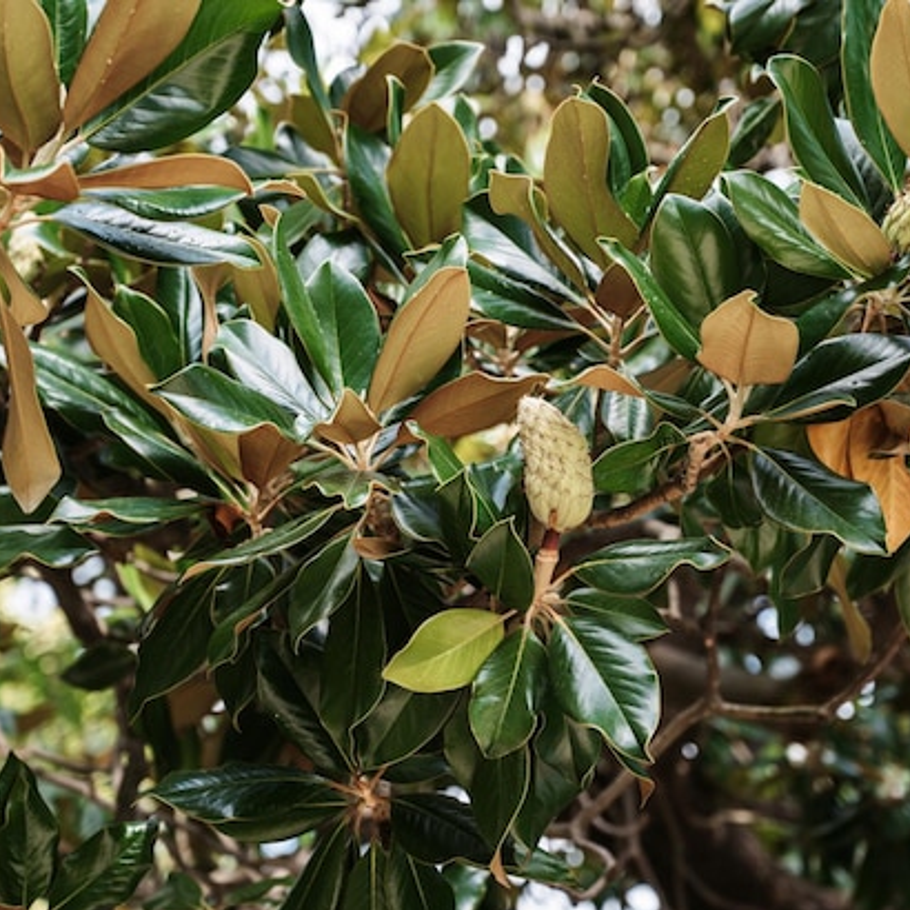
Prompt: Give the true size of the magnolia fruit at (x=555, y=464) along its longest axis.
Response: approximately 0.09m

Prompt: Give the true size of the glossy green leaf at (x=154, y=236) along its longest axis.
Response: approximately 0.15m

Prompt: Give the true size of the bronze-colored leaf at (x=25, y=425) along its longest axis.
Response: approximately 0.15m

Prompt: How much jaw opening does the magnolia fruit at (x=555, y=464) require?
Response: approximately 0.05m

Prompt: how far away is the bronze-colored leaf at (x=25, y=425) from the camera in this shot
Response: approximately 1.63m

